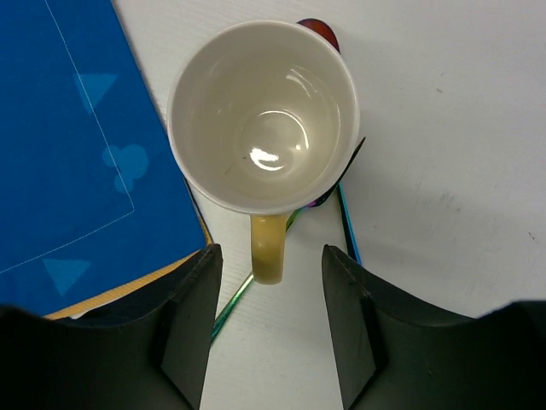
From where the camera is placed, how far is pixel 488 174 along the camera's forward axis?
23.2cm

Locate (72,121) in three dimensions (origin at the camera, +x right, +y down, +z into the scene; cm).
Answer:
(-14.4, -6.0, 24.2)

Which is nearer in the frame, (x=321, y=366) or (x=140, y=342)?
(x=140, y=342)

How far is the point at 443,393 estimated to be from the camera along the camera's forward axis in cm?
4.8

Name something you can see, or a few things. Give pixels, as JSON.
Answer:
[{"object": "cream mug", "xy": [263, 115]}]

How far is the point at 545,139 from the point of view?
228 mm

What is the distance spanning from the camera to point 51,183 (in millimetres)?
246

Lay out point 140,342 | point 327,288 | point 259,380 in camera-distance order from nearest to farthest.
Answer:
point 140,342 → point 327,288 → point 259,380

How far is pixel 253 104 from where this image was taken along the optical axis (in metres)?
0.184

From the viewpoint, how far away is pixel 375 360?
68 mm

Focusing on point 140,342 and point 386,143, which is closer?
point 140,342

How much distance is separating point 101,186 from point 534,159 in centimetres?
30.7

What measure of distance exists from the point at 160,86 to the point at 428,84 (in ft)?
0.615

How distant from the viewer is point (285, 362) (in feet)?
0.820

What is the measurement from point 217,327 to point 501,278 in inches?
8.20

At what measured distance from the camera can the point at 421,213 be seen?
0.236 m

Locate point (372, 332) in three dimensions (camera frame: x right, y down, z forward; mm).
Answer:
(22, 27, 70)

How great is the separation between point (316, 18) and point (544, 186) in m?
0.196
